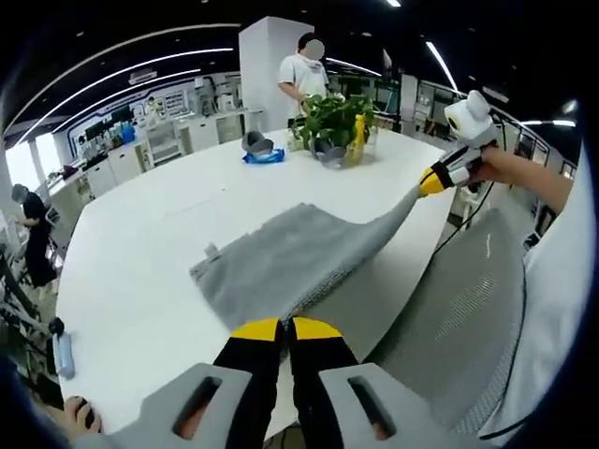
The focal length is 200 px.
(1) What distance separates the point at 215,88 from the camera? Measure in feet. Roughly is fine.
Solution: 16
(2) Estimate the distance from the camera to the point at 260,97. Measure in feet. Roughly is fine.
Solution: 10
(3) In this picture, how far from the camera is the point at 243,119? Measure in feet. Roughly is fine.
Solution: 12
